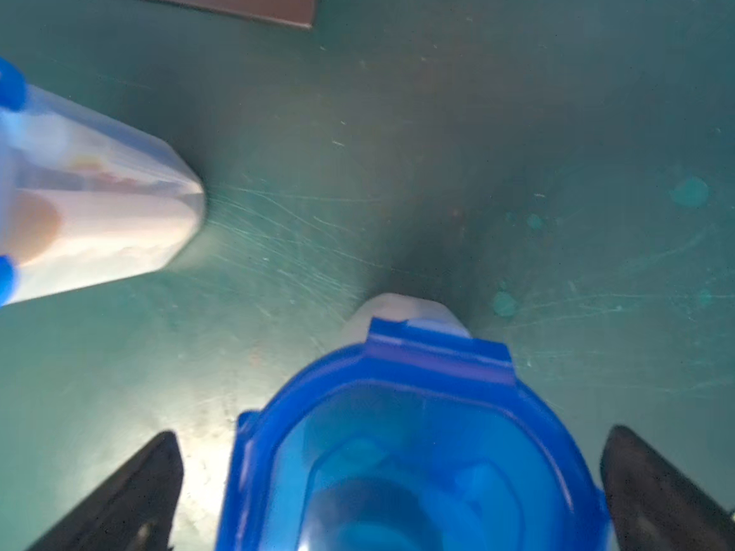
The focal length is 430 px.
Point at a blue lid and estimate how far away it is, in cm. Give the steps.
Pixel: (412, 496)
Endpoints: (230, 470), (587, 470)
Size in the image = 587 − 230 = 357 px
Actual size ≈ 7.9 cm
Distance = focal length × actual size / size in the image = 430 × 7.9 / 357 = 9.5 cm
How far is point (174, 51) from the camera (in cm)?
25.0
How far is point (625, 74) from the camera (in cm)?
24.4
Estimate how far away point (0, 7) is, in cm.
25.3
